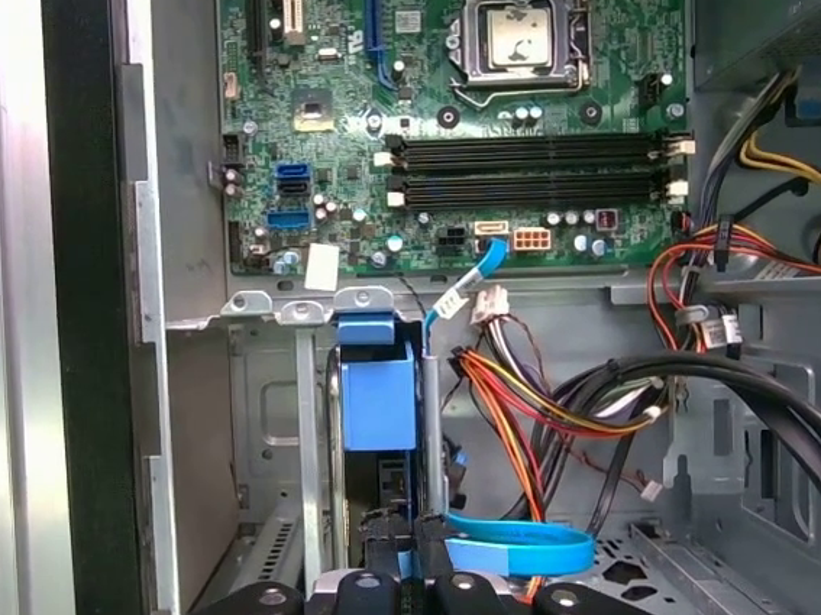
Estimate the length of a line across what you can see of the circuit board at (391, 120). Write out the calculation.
True size ≈ 25.1 cm
Endpoints: (222, 120), (687, 120)
Size in pixels = 687 - 222 = 465 px
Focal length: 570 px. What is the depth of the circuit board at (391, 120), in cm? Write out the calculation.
Distance = focal length * true size / size in pixels = 570 * 25.1 / 465 = 30.8 cm
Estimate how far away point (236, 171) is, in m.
0.308
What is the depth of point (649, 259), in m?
0.308
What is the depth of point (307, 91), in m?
0.308
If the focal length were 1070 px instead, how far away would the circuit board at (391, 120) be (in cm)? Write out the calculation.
Distance = focal length * true size / size in pixels = 1070 * 25.1 / 465 = 57.8 cm
